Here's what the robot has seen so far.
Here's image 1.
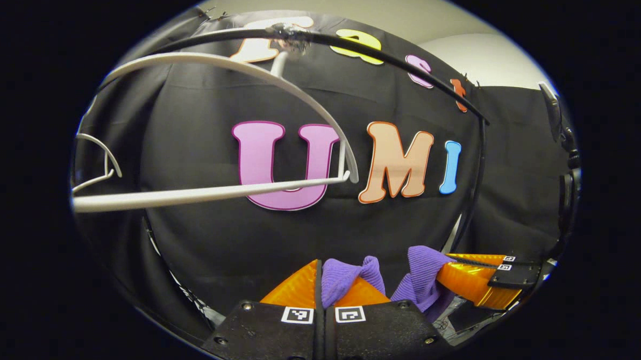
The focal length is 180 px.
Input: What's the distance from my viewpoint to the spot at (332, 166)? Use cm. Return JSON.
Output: {"value_cm": 48.6}
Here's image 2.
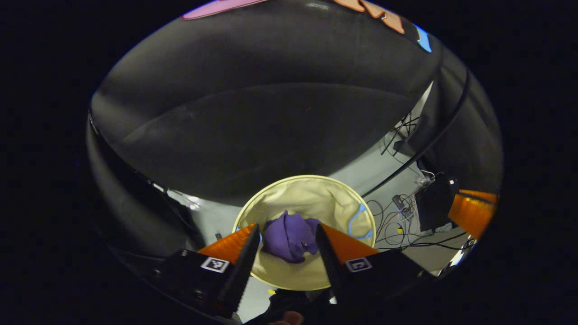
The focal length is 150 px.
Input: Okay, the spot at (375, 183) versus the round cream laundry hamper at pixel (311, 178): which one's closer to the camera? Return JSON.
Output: {"value": "round cream laundry hamper at pixel (311, 178)"}
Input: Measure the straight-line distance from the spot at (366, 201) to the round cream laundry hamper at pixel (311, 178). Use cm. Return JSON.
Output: {"value_cm": 59.1}
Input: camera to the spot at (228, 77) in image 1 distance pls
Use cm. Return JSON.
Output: {"value_cm": 37.4}
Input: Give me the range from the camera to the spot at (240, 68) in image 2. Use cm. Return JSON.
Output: {"value_cm": 22.9}
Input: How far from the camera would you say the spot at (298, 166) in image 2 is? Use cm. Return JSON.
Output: {"value_cm": 61.1}
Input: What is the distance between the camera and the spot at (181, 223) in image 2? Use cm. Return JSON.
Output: {"value_cm": 47.3}
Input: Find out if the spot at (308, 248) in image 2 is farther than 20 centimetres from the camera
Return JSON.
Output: {"value": true}
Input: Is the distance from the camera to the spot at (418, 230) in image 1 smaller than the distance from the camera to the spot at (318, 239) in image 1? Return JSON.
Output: {"value": false}
